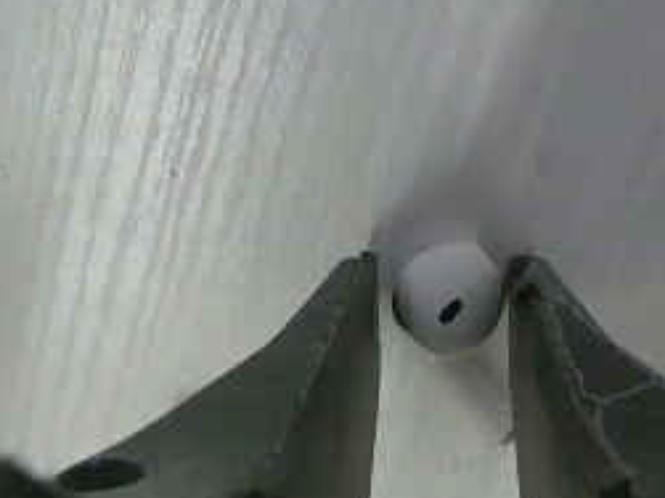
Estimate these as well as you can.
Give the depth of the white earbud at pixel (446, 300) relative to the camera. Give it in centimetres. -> 14.6 cm
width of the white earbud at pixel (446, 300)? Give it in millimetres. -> 16 mm
